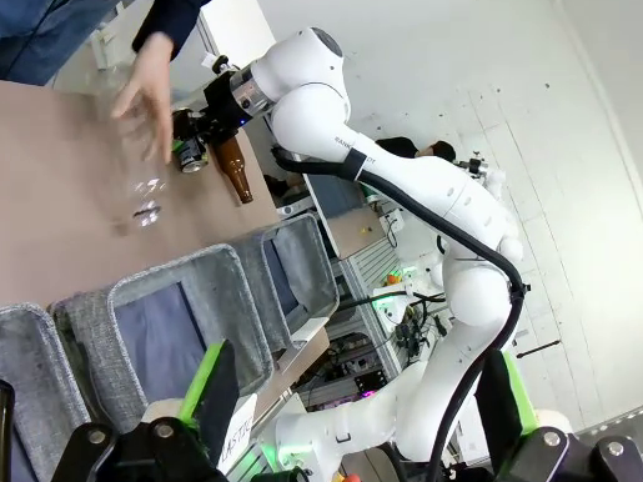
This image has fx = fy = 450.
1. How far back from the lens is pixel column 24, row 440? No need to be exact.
36 cm
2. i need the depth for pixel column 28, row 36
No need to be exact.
66 cm
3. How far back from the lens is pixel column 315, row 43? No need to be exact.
63 cm
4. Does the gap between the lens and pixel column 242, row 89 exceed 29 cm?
yes
